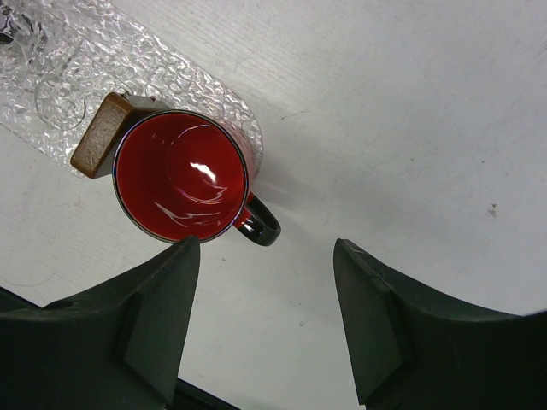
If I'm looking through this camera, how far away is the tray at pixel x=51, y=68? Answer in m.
roughly 0.284 m
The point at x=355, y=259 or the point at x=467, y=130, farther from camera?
the point at x=467, y=130
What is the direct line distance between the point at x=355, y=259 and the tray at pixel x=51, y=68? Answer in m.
roughly 0.306 m
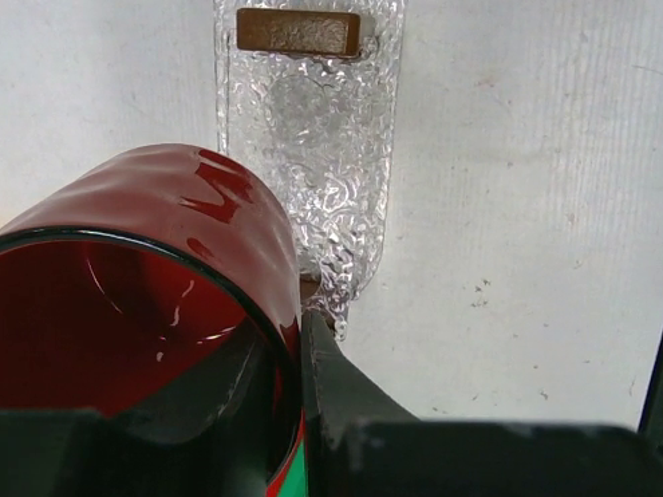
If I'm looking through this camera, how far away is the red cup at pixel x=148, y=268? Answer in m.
roughly 0.174 m
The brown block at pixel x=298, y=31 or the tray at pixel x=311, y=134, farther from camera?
the tray
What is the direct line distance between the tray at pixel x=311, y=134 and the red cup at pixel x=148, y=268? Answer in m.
roughly 0.196 m
